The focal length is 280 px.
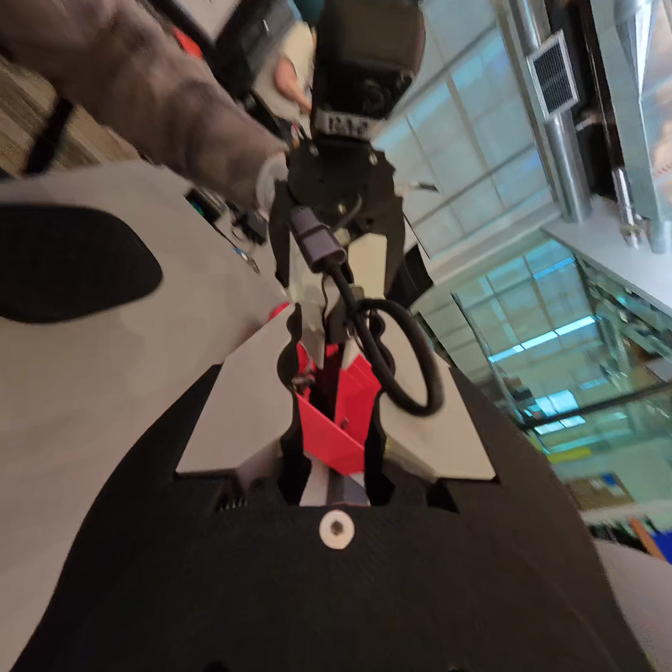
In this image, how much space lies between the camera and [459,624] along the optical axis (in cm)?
4.0

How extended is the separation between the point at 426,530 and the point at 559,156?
505.1 cm

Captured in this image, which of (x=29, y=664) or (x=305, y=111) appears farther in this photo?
(x=305, y=111)

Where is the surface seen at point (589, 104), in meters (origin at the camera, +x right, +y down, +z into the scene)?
(3.089, -2.816, 3.435)

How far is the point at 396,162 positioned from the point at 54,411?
514.5 centimetres

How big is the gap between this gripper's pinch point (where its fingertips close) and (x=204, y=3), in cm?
57.1

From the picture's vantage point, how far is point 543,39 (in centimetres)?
297.8

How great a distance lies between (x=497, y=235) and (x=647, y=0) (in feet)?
10.131

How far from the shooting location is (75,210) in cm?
33.6

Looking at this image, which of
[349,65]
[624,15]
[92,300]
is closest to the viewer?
[349,65]

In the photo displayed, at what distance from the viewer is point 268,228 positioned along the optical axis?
18.1 centimetres

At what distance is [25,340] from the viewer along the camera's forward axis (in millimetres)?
261

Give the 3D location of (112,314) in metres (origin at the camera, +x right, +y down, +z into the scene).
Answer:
(-0.265, -0.025, 0.335)

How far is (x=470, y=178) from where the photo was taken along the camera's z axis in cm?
448.2

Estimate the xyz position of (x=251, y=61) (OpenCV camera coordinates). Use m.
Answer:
(-0.397, -1.295, 1.331)

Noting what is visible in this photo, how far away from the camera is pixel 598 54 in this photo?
273.7cm

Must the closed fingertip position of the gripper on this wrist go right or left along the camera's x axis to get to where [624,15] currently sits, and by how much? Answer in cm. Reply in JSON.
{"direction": "right", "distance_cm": 198.9}

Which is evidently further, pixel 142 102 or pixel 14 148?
pixel 14 148

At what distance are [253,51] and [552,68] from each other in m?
3.535

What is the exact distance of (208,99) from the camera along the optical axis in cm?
26.3

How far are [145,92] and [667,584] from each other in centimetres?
79.7

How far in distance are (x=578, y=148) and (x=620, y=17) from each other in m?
1.851

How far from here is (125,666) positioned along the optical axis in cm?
3.6

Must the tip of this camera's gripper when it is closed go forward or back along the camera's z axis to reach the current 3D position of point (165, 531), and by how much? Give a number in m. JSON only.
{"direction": "back", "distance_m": 0.100}

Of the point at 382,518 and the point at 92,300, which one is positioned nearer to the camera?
the point at 382,518

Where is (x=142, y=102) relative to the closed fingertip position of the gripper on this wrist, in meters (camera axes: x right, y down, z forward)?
(-0.182, -0.204, 0.112)

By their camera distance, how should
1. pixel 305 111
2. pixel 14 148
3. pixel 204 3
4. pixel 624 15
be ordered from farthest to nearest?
pixel 624 15 > pixel 305 111 > pixel 14 148 > pixel 204 3
